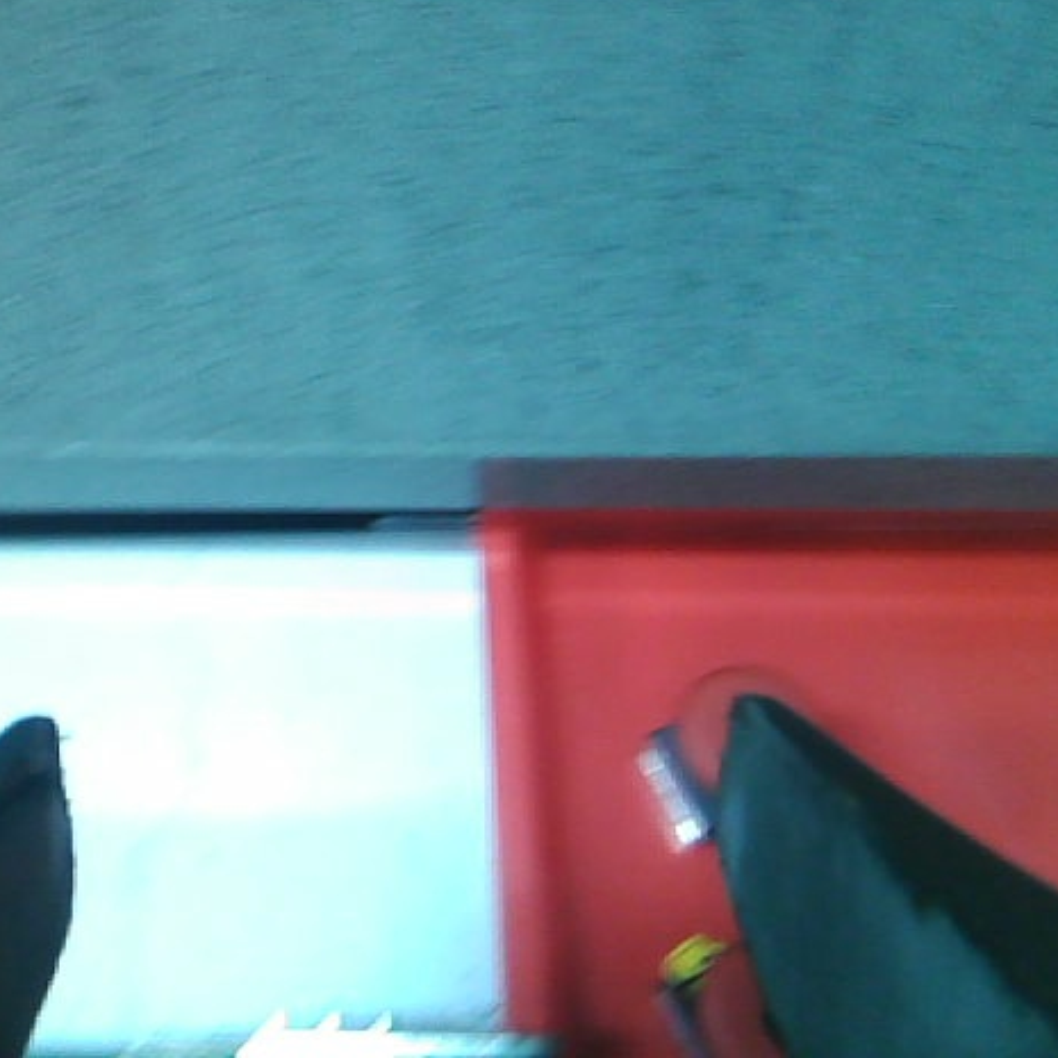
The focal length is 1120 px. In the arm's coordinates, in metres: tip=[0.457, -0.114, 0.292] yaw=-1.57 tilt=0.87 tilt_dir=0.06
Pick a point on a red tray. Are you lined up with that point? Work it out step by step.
Red tray: at (947, 638)
Going straight down, the gripper lands at: (473, 1004)
Error right in the picture ~ 0.166 m
Error up in the picture ~ 0.111 m
Picture right, in the arm's axes = (cos(yaw), sin(yaw)) = (cos(-1.57), sin(-1.57)) = (0.001, -1.000)
Picture up, in the arm's axes = (-sin(yaw), cos(yaw)) = (1.000, 0.001)
Move = error right * picture right + error up * picture up = 0.166 * (0.001, -1.000) + 0.111 * (1.000, 0.001) = (0.111, -0.166) m
Goal = tip + move = (0.457, -0.114) + (0.111, -0.166) = (0.568, -0.280) m
Length of the move = sqrt(0.111**2 + (-0.166)**2) = 0.200 m
Lined up (within 0.02 m)? 0.200 >= 0.02, so no
